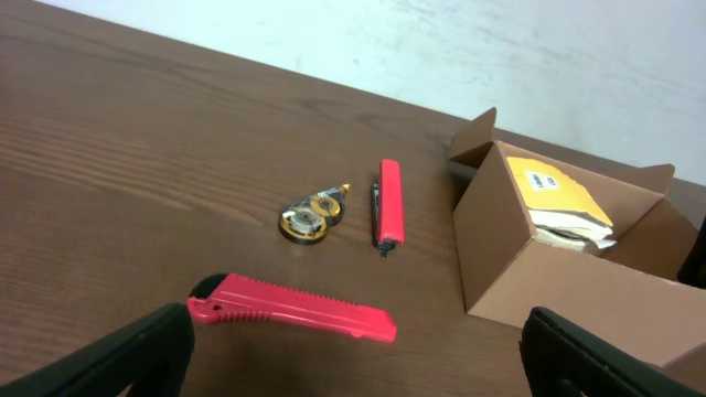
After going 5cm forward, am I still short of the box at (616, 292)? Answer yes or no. yes
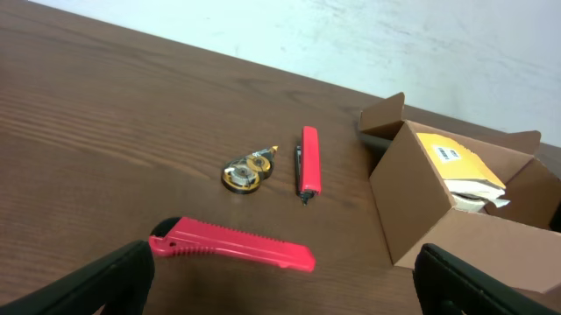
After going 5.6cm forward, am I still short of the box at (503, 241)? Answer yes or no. yes
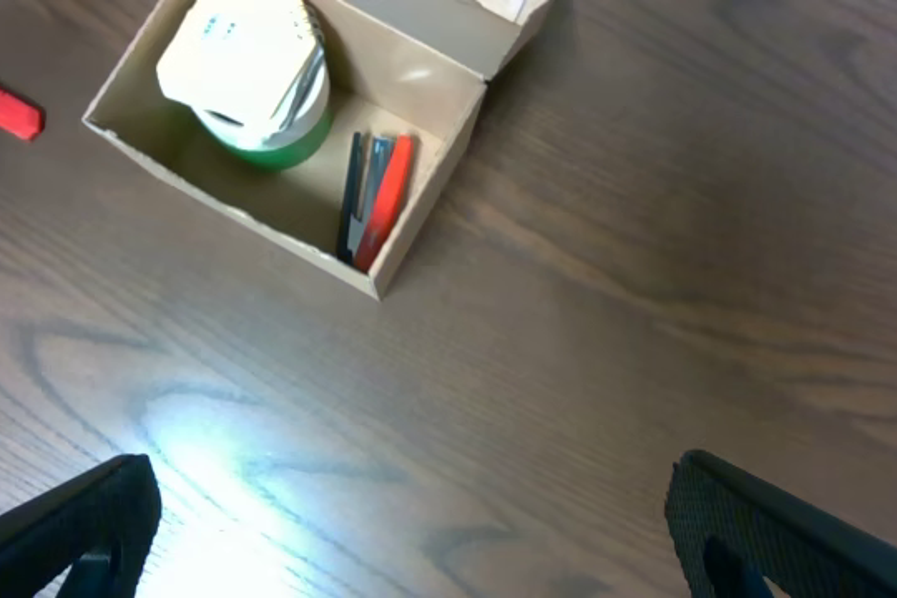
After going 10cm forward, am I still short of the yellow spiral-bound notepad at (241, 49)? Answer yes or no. yes
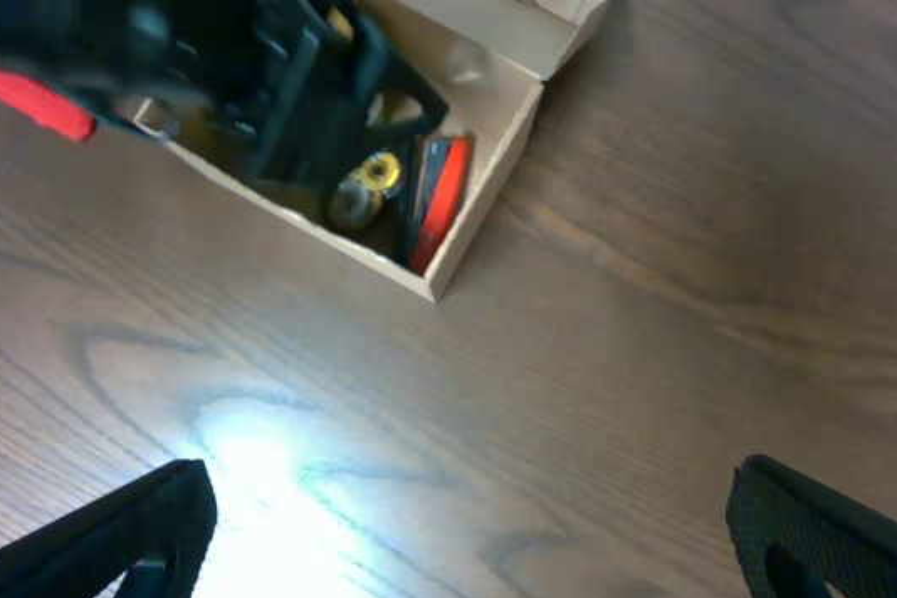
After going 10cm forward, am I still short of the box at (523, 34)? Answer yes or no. yes
